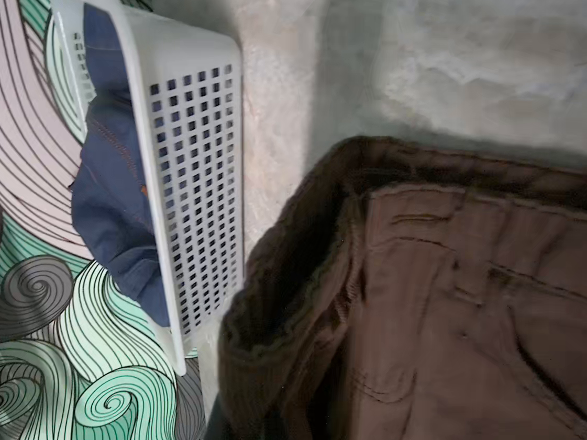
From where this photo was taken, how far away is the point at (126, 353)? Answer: About 0.647 meters.
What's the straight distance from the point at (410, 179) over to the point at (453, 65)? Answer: About 0.051 meters.
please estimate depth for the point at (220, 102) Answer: About 0.273 meters.
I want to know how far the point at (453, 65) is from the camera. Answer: About 0.169 meters.
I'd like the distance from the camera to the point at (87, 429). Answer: About 0.670 meters.
